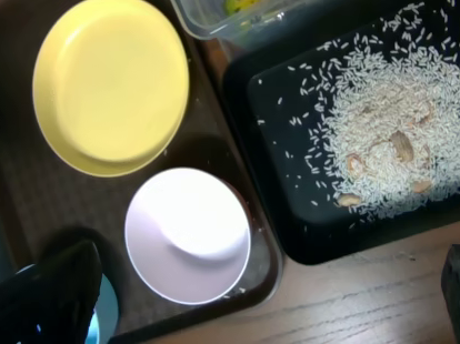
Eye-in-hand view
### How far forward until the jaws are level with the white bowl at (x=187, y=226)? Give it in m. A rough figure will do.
Around 0.22m to go.

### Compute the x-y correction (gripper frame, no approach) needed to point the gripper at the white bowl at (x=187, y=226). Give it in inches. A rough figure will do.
To center the white bowl at (x=187, y=226) on the tool axis, the gripper moves 3in to the left and 6in down.

